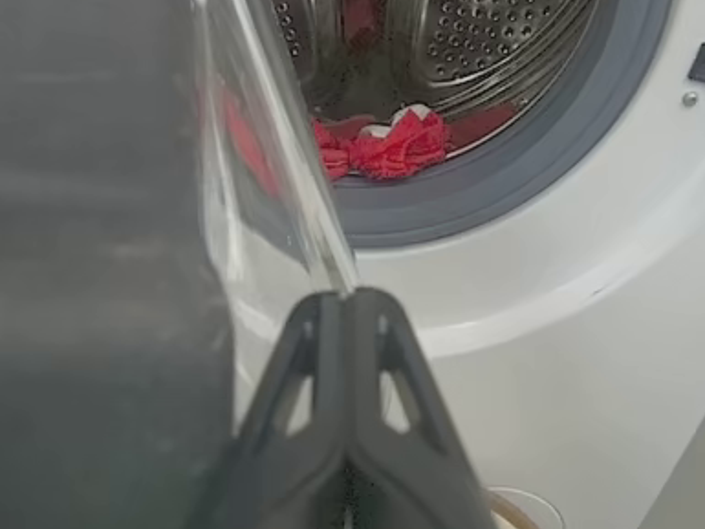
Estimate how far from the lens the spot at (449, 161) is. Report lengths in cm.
58.5 cm
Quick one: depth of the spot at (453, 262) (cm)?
57.6 cm
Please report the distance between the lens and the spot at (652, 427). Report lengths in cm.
62.6 cm
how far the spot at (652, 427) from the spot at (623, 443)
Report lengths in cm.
2.5 cm
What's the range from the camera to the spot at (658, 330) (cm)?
57.9 cm
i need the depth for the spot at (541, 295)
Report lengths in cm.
58.3 cm
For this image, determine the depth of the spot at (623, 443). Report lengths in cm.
63.6 cm
